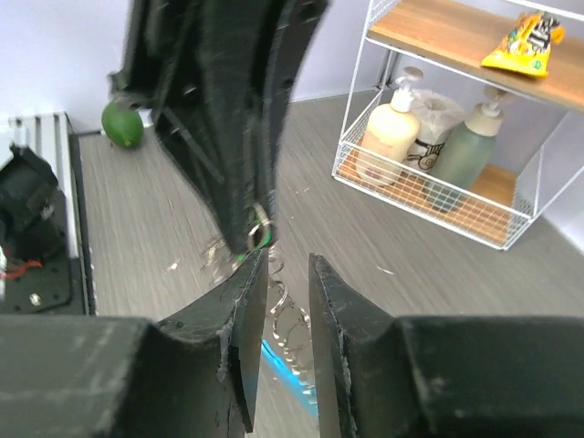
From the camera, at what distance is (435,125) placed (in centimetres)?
54.3

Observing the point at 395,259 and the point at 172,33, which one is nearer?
the point at 172,33

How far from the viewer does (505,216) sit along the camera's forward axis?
581mm

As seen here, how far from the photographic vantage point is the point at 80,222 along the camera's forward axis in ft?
1.675

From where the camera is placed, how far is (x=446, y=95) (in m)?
0.744

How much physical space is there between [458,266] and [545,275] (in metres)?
0.135

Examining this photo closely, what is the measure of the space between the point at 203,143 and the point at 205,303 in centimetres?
10.1

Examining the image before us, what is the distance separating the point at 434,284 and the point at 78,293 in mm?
466

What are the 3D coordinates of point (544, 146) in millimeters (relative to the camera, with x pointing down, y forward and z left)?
(-121, 594, -421)

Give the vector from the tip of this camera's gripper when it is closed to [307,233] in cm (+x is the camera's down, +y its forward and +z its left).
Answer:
(0.4, 38.7, -2.5)

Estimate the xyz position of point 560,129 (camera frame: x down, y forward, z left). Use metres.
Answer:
(-0.143, 0.566, -0.429)

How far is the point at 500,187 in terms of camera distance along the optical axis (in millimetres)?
632

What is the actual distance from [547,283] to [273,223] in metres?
0.524

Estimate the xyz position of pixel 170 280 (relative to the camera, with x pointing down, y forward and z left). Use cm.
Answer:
(8.1, 46.4, 16.0)

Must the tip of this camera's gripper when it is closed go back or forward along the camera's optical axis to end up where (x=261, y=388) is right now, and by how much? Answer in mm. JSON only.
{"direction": "forward", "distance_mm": 240}

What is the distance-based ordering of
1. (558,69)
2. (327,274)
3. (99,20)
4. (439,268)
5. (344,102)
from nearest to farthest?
1. (327,274)
2. (558,69)
3. (439,268)
4. (99,20)
5. (344,102)

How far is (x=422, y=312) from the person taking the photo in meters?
0.469

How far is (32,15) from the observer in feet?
1.762

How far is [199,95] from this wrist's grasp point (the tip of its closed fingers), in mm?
87

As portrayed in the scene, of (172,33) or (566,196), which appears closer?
(172,33)

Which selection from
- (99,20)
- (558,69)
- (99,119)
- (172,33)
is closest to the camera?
(172,33)

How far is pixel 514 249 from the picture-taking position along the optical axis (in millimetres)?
556

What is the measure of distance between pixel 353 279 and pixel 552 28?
387 millimetres

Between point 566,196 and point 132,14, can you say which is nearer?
point 132,14

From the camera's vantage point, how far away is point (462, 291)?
1.628 ft

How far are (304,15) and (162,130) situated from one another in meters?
0.091

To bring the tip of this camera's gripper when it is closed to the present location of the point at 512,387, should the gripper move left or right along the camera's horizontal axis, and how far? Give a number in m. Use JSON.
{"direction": "right", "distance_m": 0.022}
